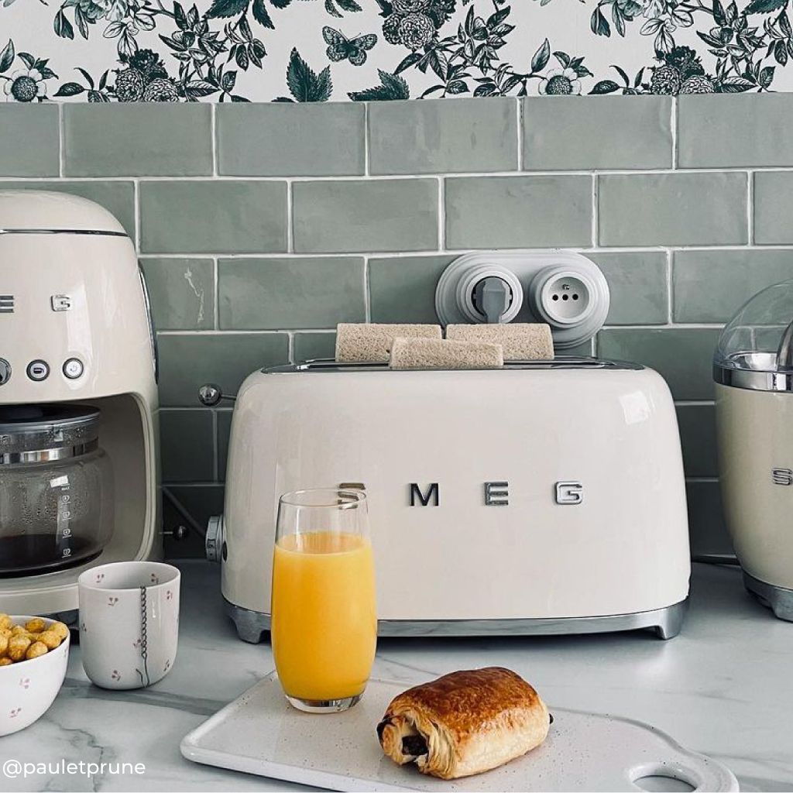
Q: How far is the white floral mug from where the picture was taken, in cm? Round it.
A: 112 cm
Q: Depth to the tall drinking glass, please. Use cm. Round it.
A: 106 cm
Q: Can you tell how far the cream smeg toaster is from the camera, in cm? Round it.
A: 118 cm
Q: From this vantage point, how far off is the spot at pixel column 636, row 586, in cm? Round it.
A: 119 cm
Q: the spot at pixel column 147, row 248 vs the spot at pixel column 46, row 435, which is further away
A: the spot at pixel column 147, row 248
Q: Please tell me the depth of the spot at pixel column 551, row 584 as seen from the camera. Use cm. Round it.
A: 119 cm
